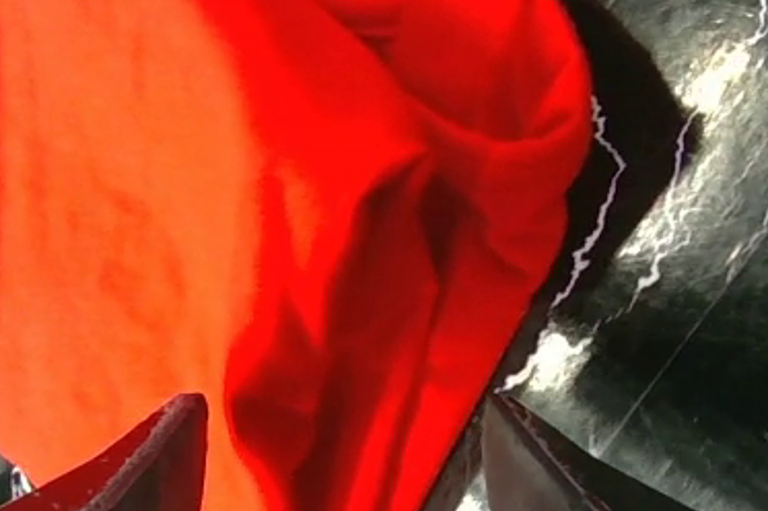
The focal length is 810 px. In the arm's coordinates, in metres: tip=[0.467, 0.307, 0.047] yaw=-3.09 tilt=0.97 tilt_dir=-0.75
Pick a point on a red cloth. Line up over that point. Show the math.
Red cloth: pixel (176, 120)
Going straight down, the gripper lands at: (403, 386)
Offset right in the picture ≈ -0.049 m
Offset up in the picture ≈ 0.052 m
Picture right, in the arm's axes = (cos(yaw), sin(yaw)) = (cos(-3.09), sin(-3.09)) = (-0.999, -0.052)
Picture up, in the arm's axes = (-sin(yaw), cos(yaw)) = (0.052, -0.999)
Move = offset right × picture right + offset up × picture up = -0.049 × (-0.999, -0.052) + 0.052 × (0.052, -0.999) = (0.052, -0.049) m
Goal = tip + move = (0.467, 0.307) + (0.052, -0.049) = (0.519, 0.258) m
Length of the move = √(0.052² + (-0.049)²) = 0.071 m
Already lined up (within 0.02 m)? 0.071 ≥ 0.02, so no
